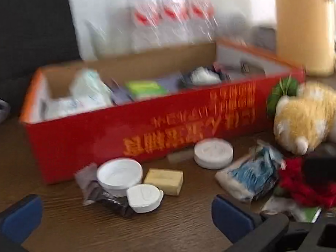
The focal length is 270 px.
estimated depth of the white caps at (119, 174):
25.0 cm
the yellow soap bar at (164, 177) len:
3.4 cm
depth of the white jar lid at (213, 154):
26.6 cm
